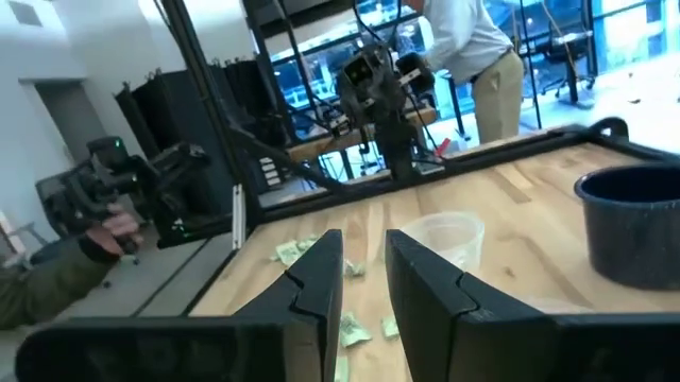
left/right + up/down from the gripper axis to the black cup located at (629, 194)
right by 28.8 centimetres and down by 7.3 centimetres
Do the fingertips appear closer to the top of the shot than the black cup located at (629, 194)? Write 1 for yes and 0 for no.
0
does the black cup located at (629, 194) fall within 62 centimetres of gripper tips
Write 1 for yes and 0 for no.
1
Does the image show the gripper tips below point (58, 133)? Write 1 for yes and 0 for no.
1
